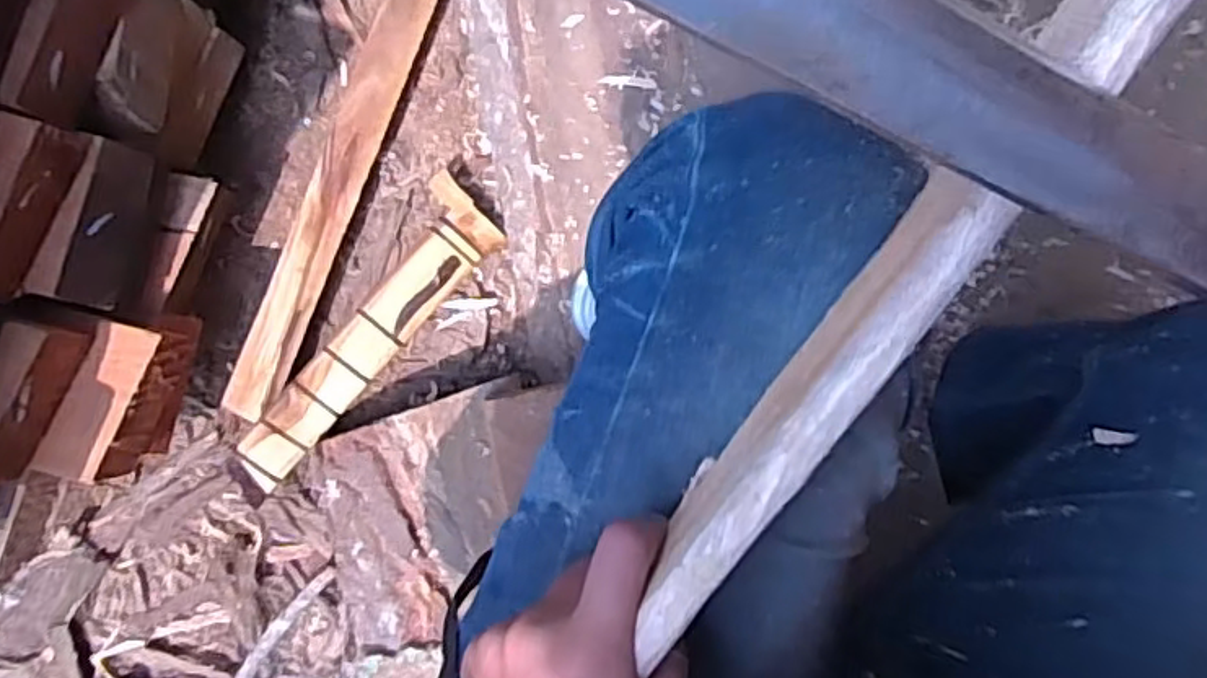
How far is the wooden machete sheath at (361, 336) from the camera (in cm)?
86.5
